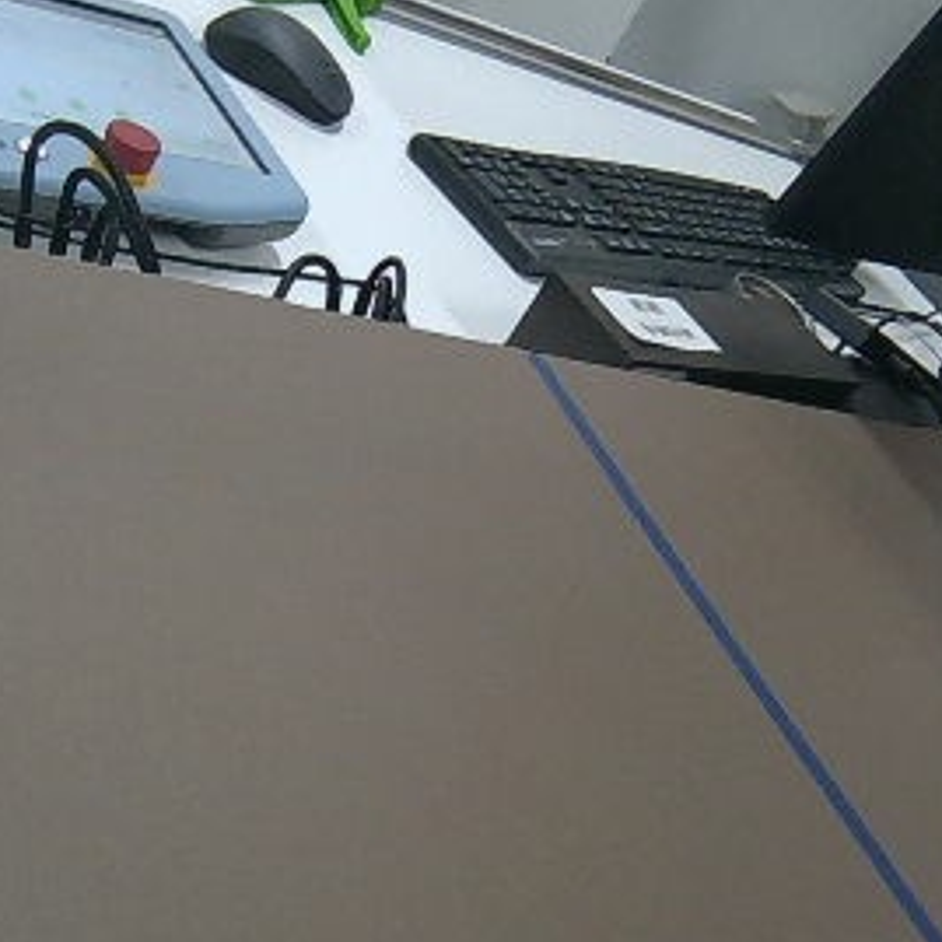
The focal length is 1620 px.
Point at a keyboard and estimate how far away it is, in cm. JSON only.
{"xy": [565, 215], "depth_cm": 113.3}
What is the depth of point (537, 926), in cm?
45.3
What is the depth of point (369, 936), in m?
0.42
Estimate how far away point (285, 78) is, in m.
1.07
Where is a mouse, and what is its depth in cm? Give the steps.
Location: (253, 43)
Opposite edges: (215, 18), (351, 98)
Size in the image = √((351 - 215)² + (98 - 18)²) = 158 px
Real size ≈ 10.3 cm
Depth = focal length × real size / size in the image = 1620 × 10.3 / 158 = 105.6 cm
